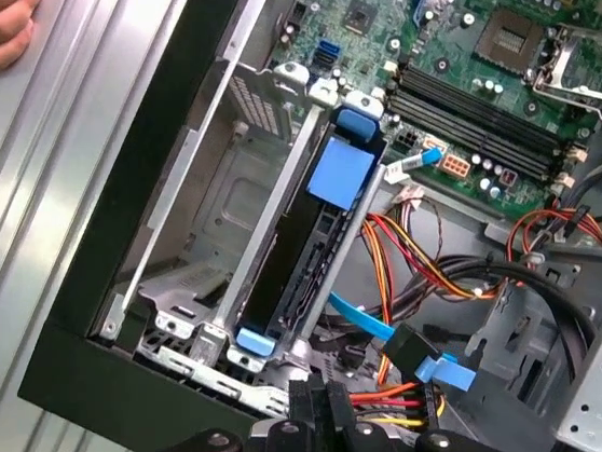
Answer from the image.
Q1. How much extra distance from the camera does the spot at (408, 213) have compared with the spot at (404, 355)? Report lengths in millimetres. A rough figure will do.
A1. 173

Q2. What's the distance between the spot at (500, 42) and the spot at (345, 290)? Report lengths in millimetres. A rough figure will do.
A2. 222

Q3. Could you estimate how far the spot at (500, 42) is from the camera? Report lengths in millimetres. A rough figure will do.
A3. 323

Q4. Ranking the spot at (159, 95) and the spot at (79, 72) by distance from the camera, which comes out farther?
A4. spot at (79, 72)

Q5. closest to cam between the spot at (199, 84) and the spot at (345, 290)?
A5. spot at (199, 84)

